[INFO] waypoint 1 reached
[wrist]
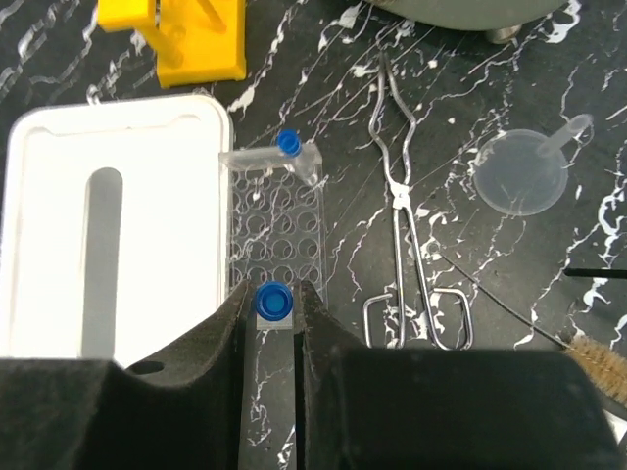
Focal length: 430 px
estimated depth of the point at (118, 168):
355 mm
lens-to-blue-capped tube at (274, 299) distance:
137 mm
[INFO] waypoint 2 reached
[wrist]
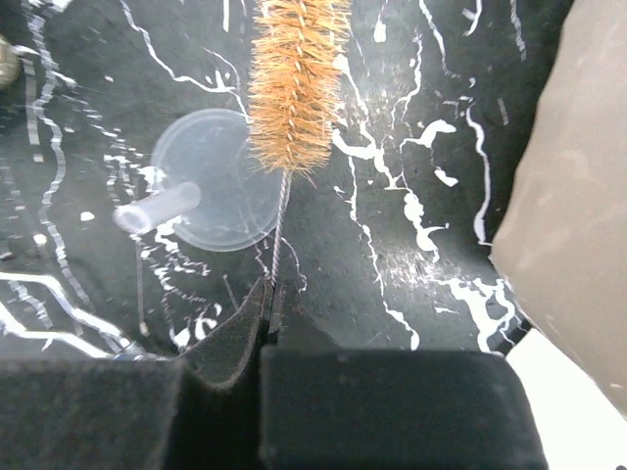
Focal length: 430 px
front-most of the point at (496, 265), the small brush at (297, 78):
The small brush at (297, 78)
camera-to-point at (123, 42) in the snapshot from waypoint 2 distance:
179 mm
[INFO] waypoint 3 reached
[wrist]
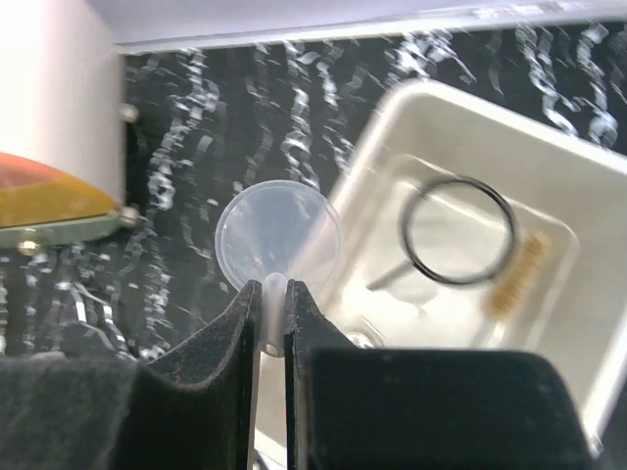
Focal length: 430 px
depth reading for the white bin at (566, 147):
302 mm
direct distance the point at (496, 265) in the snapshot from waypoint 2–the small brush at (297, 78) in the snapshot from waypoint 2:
131 mm
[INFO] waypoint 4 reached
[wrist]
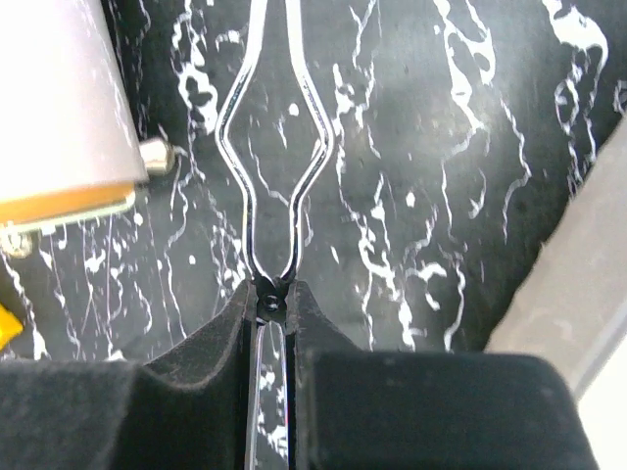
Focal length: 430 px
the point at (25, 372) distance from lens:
32 mm
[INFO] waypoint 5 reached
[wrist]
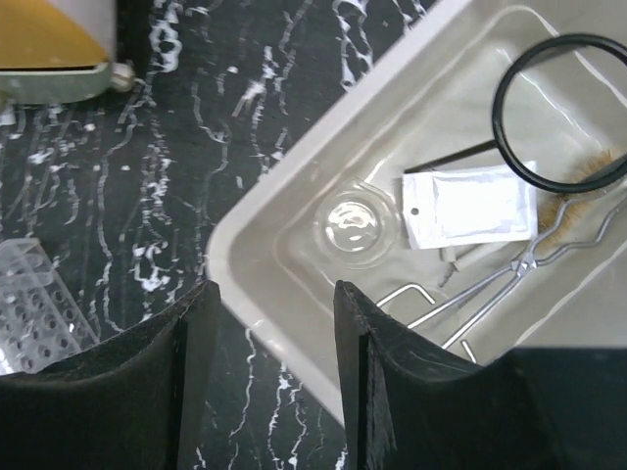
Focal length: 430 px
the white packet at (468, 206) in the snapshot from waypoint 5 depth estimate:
330 mm
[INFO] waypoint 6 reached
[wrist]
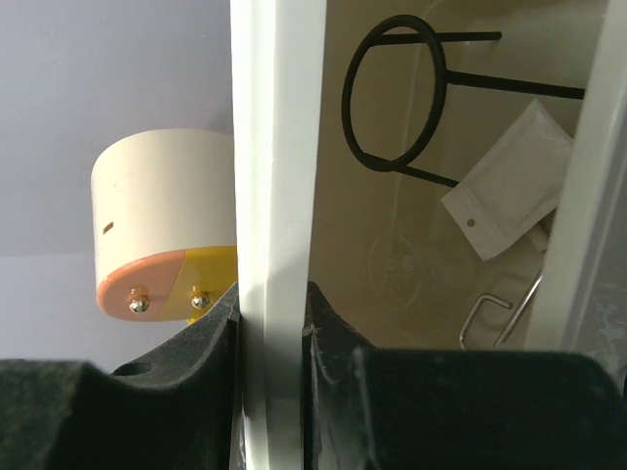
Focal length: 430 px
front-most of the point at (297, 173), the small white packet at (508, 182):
The point at (297, 173)
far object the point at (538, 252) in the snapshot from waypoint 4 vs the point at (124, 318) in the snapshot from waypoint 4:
The point at (124, 318) in the snapshot from waypoint 4
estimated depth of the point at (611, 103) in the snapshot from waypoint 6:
127 mm
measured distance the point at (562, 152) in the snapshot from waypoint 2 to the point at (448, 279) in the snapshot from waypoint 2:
72 mm
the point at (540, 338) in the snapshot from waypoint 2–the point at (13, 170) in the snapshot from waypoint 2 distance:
259 mm
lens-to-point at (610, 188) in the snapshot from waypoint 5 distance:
328 mm
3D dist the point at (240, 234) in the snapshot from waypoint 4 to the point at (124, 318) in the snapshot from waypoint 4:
121 mm
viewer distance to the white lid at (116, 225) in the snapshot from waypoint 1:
348 mm
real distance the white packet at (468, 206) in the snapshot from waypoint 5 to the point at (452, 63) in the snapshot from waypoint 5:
114 mm
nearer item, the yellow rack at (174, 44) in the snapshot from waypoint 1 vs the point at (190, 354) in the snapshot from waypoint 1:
The point at (190, 354) in the snapshot from waypoint 1
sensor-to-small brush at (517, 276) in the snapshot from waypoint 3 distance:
414 mm
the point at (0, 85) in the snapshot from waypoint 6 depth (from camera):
492 mm
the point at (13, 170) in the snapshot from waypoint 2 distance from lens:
190 mm
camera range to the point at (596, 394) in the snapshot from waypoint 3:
266 mm
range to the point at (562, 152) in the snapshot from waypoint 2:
160 mm
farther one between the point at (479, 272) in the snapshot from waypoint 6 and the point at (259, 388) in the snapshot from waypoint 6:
The point at (479, 272) in the snapshot from waypoint 6
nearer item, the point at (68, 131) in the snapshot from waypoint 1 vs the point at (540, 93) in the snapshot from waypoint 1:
The point at (540, 93) in the snapshot from waypoint 1
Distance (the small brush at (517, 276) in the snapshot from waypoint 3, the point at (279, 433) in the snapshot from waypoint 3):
269 mm
